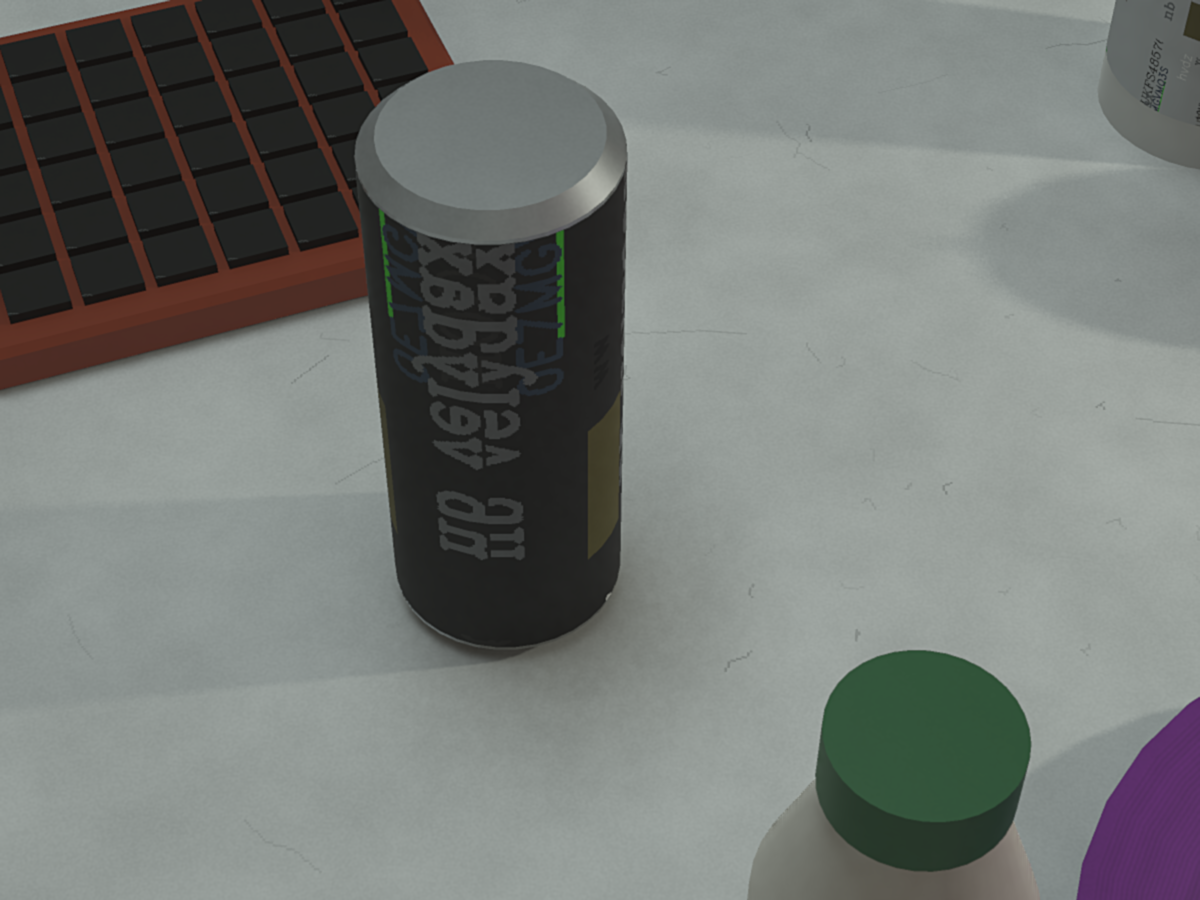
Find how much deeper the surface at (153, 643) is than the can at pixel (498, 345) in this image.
~7.9 cm

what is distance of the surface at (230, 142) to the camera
~61.1 cm

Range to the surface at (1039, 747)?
~49.9 cm

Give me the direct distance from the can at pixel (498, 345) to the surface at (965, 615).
~14.8 cm

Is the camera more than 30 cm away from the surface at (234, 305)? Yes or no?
Yes

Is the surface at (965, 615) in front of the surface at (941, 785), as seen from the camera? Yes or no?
No

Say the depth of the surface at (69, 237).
~58.5 cm

